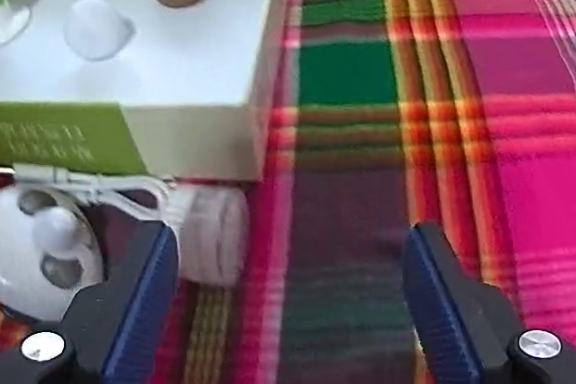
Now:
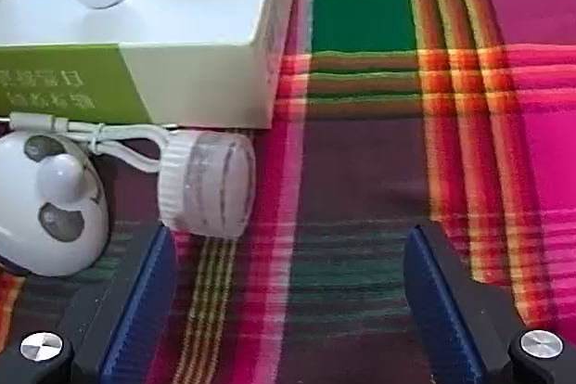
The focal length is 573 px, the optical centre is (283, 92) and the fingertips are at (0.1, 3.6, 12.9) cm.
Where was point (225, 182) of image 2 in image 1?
[220, 234]
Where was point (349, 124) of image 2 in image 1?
[335, 175]
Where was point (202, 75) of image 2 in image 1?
[197, 131]
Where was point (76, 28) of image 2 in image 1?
[73, 80]
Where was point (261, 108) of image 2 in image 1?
[252, 160]
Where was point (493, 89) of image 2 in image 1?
[470, 139]
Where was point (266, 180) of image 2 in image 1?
[258, 230]
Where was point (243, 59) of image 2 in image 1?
[235, 117]
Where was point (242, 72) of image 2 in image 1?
[234, 129]
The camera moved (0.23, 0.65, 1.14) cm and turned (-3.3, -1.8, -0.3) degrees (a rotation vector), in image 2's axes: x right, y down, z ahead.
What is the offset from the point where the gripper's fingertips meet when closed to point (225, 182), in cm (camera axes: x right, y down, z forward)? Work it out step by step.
Match in image 1: (220, 234)
Lens distortion: too large to triangulate
Depth ≈ 13.3 cm
Right of the camera = (x - centre x) * depth / focal length = (225 - 283) * 13.3 / 573 = -1.3 cm
Down from the camera = (y - centre y) * depth / focal length = (182 - 92) * 13.3 / 573 = 2.1 cm
Offset = (right, down, depth) - fingertips = (-1.3, 2.1, 13.3) - (0.1, 3.6, 12.9) = (-1.4, -1.5, 0.4) cm
Between the fingers? maybe
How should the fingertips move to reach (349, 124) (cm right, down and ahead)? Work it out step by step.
Match in image 1: (335, 175)
Lens distortion: small
Corrected for the turn = (335, 175) rotated by (3.3, 1.8, 0.3) degrees = (352, 142)
Disparity in y = 142 - 124 = 18 px
Pixels from centre = 142 - 92 = 50 px
Depth = (focal length * move down - pixels from centre * move ahead) / disparity = (573 * 0.65 - 50 * 1.14) / 18 = (372.45 - 57) / 18 = 315.45 / 18 = 17.5 cm
Right of the camera = (x - centre x) * depth / focal length = (349 - 283) * 17.5 / 573 = 2.0 cm
Down from the camera = (y - centre y) * depth / focal length = (124 - 92) * 17.5 / 573 = 1.0 cm
Offset = (right, down, depth) - fingertips = (2.0, 1.0, 17.5) - (0.1, 3.6, 12.9) = (1.9, -2.6, 4.6) cm
Between the fingers? no
